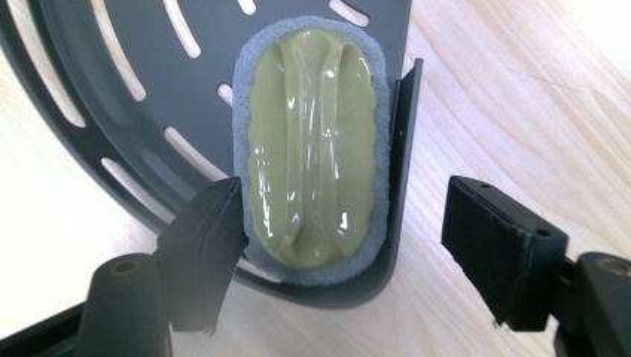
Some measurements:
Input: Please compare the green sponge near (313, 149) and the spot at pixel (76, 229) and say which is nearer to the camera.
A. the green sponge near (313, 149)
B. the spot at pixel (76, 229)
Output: A.
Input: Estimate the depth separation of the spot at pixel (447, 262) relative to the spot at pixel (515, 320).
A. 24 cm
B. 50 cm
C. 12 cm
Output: C.
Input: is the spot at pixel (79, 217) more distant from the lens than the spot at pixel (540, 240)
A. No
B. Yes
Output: B.
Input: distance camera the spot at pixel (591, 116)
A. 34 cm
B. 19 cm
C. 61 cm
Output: B.
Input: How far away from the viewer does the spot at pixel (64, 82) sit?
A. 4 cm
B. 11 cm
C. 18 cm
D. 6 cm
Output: C.
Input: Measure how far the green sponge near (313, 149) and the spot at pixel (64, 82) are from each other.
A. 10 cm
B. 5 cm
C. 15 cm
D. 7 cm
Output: C.
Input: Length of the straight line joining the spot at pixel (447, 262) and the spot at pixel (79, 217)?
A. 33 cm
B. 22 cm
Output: B.
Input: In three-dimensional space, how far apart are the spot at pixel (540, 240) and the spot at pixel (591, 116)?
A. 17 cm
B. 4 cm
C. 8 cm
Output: A.
